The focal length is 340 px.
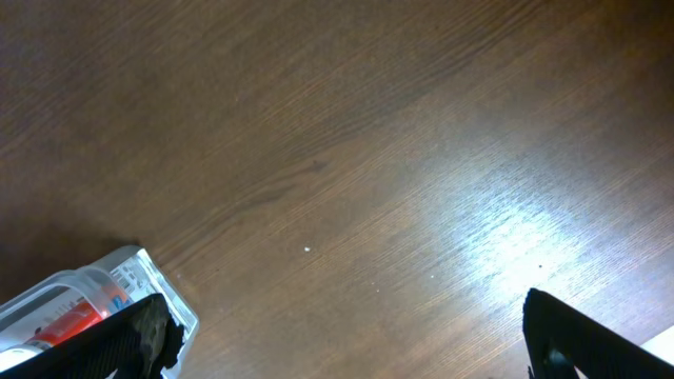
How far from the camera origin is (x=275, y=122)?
32.1 centimetres

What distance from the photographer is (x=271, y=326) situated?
36.0 cm

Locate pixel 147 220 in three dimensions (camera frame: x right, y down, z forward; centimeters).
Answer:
(-18.1, 3.2, 33.1)

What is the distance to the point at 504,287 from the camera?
36.9 cm

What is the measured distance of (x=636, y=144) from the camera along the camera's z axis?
1.136 ft

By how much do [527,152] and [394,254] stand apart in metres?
0.17

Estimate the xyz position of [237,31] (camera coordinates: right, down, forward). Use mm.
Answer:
(-86, -140, 303)

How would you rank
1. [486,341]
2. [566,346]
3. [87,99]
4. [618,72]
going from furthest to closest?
[486,341]
[618,72]
[87,99]
[566,346]

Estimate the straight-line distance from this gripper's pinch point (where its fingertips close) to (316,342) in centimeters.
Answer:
30.3

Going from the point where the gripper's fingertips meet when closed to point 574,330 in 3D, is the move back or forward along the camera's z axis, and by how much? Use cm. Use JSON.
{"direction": "back", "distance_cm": 2.6}

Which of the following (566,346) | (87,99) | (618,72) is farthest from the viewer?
(618,72)

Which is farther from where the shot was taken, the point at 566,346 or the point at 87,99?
the point at 87,99

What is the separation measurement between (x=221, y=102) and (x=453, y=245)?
10.62 inches

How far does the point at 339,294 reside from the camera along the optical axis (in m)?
0.36

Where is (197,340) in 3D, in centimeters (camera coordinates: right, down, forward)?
(-14.4, 16.1, 35.8)

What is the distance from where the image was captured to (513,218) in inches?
13.91

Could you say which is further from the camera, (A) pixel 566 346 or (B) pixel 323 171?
(B) pixel 323 171

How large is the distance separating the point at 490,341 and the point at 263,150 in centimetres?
32.4

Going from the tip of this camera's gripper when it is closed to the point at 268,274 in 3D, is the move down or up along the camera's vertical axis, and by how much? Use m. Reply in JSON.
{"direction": "down", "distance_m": 0.053}

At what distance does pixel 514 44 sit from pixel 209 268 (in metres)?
0.37

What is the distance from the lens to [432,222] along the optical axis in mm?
349

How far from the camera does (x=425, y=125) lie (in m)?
0.33

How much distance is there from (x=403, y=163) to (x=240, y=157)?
158 mm

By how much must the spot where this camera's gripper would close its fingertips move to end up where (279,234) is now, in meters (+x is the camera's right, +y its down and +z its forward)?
(-0.054, 0.011, 0.247)

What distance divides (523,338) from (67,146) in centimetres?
37.9

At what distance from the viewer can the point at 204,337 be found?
14.08 inches
